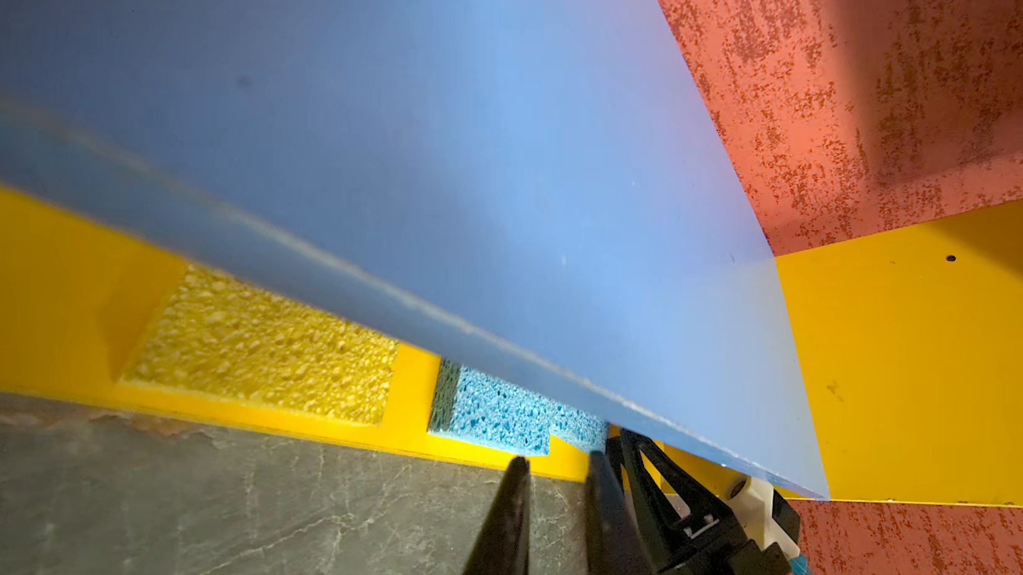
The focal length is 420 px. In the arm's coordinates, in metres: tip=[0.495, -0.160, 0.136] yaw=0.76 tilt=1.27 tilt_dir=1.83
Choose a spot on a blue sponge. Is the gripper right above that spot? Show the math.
Blue sponge: pixel (487, 412)
Going straight down, the gripper lands at: (283, 481)
Offset right in the picture ≈ 0.074 m
Offset up in the picture ≈ 0.029 m
Picture right, in the arm's axes = (cos(yaw), sin(yaw)) = (cos(0.76), sin(0.76)) = (0.725, 0.689)
Picture up, in the arm's axes = (-sin(yaw), cos(yaw)) = (-0.689, 0.725)
Move = offset right × picture right + offset up × picture up = 0.074 × (0.725, 0.689) + 0.029 × (-0.689, 0.725) = (0.034, 0.072) m
New position = tip + move = (0.495, -0.160) + (0.034, 0.072) = (0.529, -0.088) m
Distance to move = √(0.034² + 0.072²) = 0.080 m
Lined up (within 0.02 m)? 0.080 ≥ 0.02, so no
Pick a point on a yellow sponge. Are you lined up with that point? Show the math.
Yellow sponge: pixel (236, 342)
Going straight down, the gripper lands at: (283, 481)
Offset right in the picture ≈ -0.039 m
Offset up in the picture ≈ 0.034 m
Picture right, in the arm's axes = (cos(yaw), sin(yaw)) = (cos(0.76), sin(0.76)) = (0.725, 0.689)
Picture up, in the arm's axes = (-sin(yaw), cos(yaw)) = (-0.689, 0.725)
Move = offset right × picture right + offset up × picture up = -0.039 × (0.725, 0.689) + 0.034 × (-0.689, 0.725) = (-0.052, -0.002) m
New position = tip + move = (0.495, -0.160) + (-0.052, -0.002) = (0.443, -0.162) m
Distance to move = √((-0.052)² + (-0.002)²) = 0.052 m
Lined up (within 0.02 m)? 0.052 ≥ 0.02, so no
